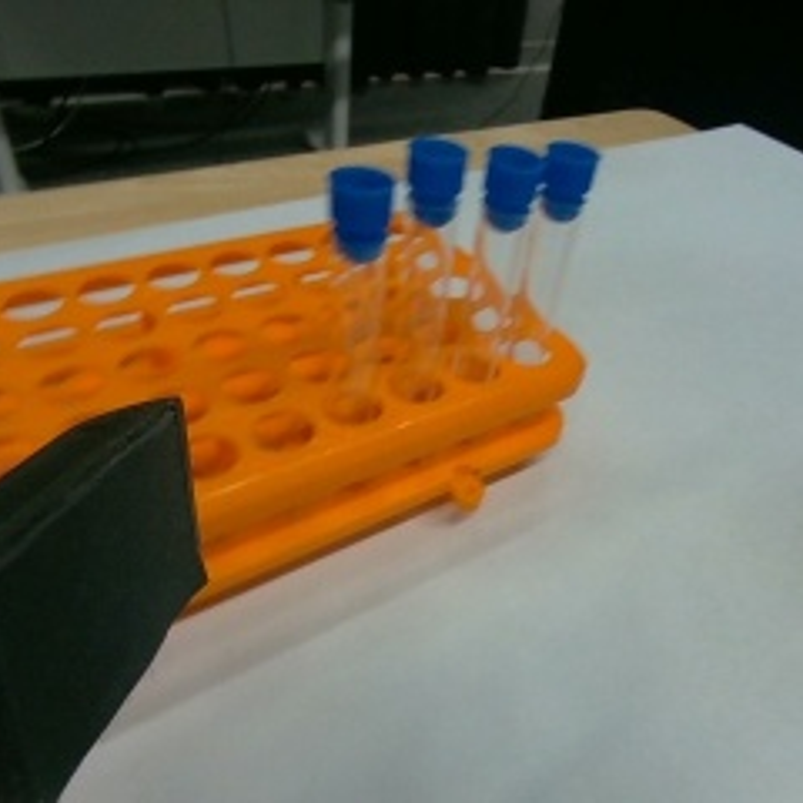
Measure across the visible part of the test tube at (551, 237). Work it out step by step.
Real size ≈ 7.1 cm
Endpoints: (520, 363), (574, 146)
Size in pixels = √((574 - 520)² + (363 - 146)²) = 224 px
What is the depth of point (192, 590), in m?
0.086
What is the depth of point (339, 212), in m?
0.172
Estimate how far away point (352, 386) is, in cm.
21.9
